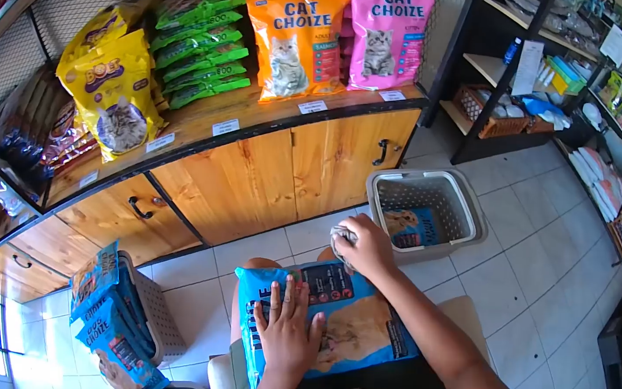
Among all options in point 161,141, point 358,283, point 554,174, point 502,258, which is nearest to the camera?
point 358,283

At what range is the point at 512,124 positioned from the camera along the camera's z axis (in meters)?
1.022

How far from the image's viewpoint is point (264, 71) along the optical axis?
1.854 ft

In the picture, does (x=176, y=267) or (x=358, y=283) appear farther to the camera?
(x=176, y=267)

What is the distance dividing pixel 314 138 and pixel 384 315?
17.59 inches

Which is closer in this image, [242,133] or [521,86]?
[242,133]

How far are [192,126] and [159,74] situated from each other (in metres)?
0.162

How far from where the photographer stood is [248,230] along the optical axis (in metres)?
0.992

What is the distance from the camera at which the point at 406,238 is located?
0.905 m

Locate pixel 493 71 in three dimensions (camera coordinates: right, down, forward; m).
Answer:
(0.782, -0.572, 0.901)

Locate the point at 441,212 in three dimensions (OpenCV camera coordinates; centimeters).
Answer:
(53.5, 6.8, 102.1)

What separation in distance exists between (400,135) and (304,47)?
401mm

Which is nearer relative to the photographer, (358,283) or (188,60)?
(358,283)

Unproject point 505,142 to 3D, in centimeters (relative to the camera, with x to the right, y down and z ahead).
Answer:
(103.7, -30.6, 116.7)

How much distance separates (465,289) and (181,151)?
1.063 meters

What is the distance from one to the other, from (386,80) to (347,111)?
13.2 centimetres

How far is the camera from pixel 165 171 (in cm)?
59.7

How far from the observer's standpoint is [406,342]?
1.241 feet

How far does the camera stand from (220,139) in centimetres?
55.8

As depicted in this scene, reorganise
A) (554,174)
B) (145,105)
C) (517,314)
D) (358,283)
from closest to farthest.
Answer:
(358,283) → (145,105) → (517,314) → (554,174)

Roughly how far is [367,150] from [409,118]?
15.9 centimetres

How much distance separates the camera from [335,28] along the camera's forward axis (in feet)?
1.628

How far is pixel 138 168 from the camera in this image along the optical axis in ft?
1.722
